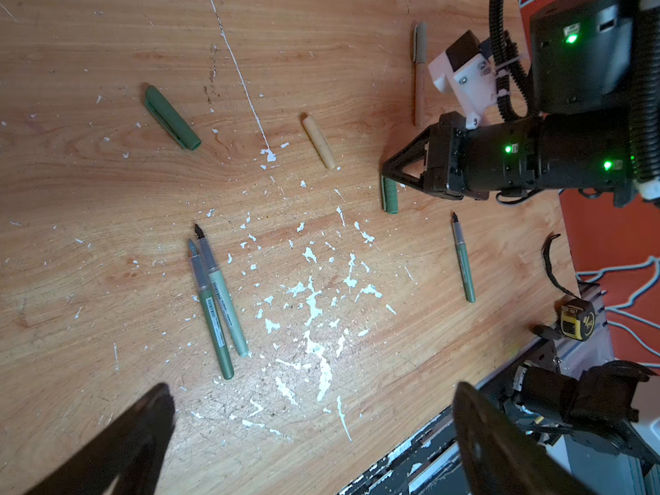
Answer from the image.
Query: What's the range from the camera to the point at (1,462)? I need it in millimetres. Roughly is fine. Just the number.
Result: 182
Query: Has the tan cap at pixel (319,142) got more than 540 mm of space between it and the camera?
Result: No.
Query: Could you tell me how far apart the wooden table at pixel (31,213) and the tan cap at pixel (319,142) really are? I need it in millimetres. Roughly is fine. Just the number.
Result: 256
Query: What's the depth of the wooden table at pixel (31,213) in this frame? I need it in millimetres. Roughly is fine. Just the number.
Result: 193
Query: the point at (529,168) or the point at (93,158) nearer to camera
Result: point at (93,158)
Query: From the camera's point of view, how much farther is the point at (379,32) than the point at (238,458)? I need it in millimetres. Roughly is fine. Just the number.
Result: 110
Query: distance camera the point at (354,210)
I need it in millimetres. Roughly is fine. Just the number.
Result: 338
